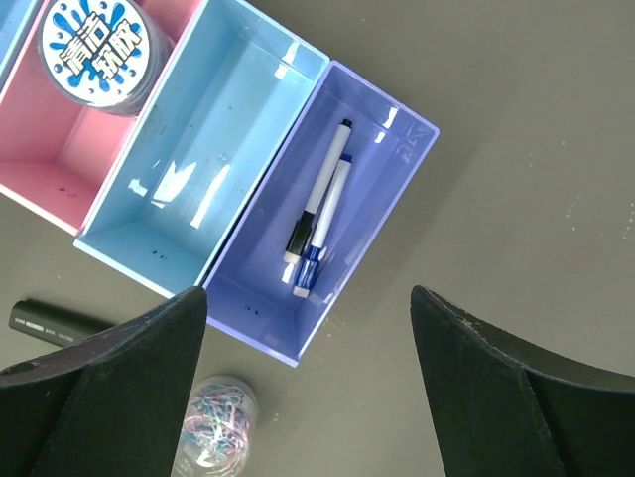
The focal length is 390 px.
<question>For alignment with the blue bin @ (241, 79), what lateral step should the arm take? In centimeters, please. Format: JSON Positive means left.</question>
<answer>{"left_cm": 5.0}</answer>
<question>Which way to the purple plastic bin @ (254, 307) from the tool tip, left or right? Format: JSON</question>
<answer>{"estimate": "left"}</answer>
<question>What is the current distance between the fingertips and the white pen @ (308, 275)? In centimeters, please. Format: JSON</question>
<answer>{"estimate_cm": 14.4}</answer>
